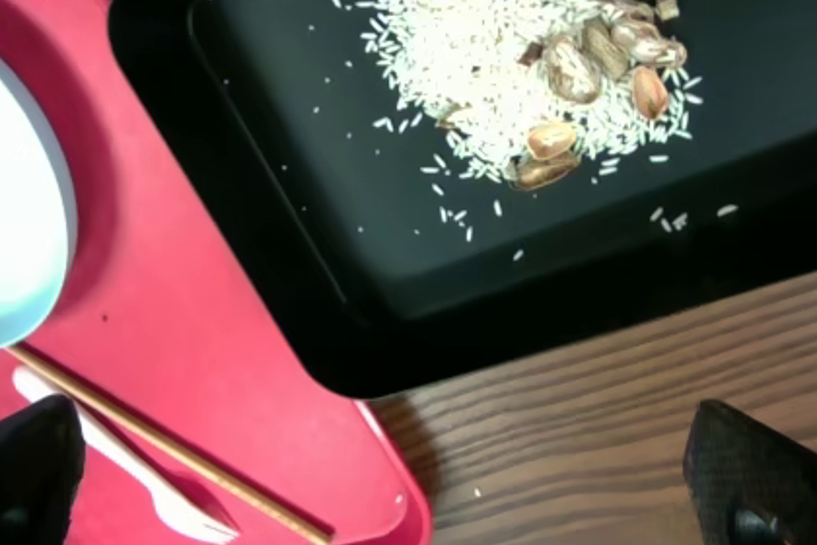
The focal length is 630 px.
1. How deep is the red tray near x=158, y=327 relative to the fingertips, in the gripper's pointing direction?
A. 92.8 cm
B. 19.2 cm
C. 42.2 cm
B.
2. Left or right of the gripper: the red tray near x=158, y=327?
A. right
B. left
B.
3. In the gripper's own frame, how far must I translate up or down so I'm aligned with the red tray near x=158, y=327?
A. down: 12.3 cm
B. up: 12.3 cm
A.
